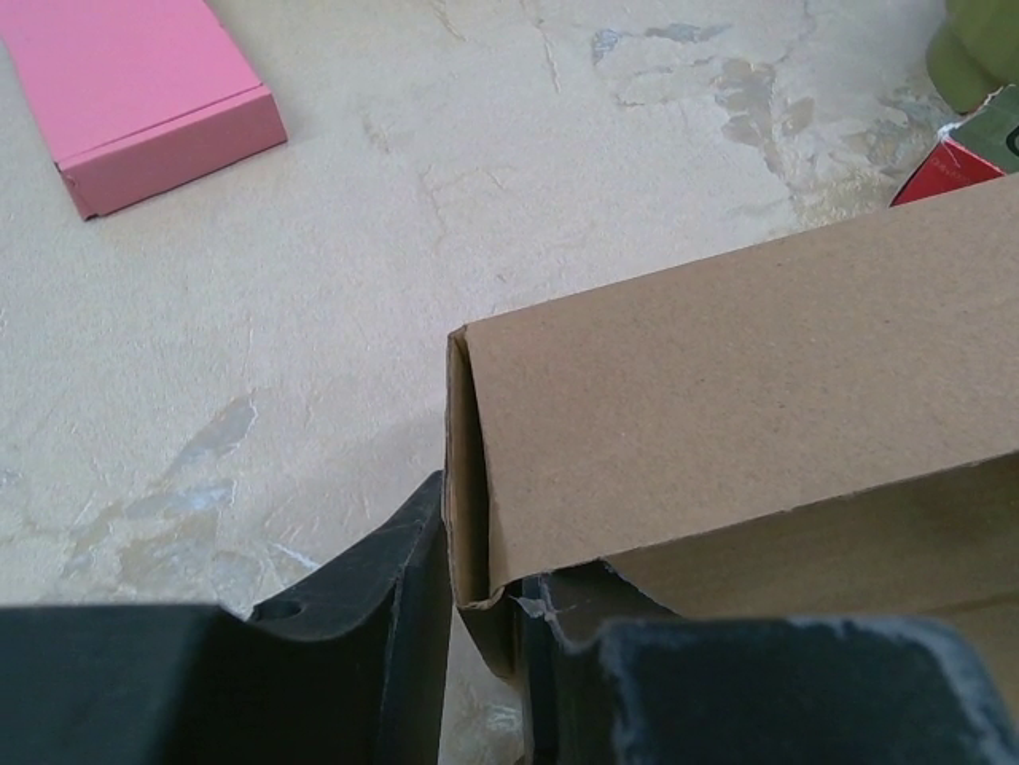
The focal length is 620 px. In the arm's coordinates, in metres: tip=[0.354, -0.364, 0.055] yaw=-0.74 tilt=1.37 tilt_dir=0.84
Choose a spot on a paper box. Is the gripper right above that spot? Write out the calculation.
Paper box: pixel (978, 150)
Going straight down, the gripper lands at: (485, 490)
Gap right in the image ≈ 0.163 m
Gap up in the image ≈ 0.119 m
Image right, in the arm's axes = (cos(yaw), sin(yaw)) = (cos(-0.74), sin(-0.74)) = (0.738, -0.674)
Image up, in the arm's axes = (-sin(yaw), cos(yaw)) = (0.674, 0.738)
Move = gap right · image right + gap up · image up = 0.163 · (0.738, -0.674) + 0.119 · (0.674, 0.738) = (0.201, -0.022) m
Target = tip + move = (0.354, -0.364) + (0.201, -0.022) = (0.555, -0.386) m
Distance to move = √(0.201² + (-0.022)²) = 0.202 m
Lined up (within 0.02 m)? 0.202 ≥ 0.02, so no
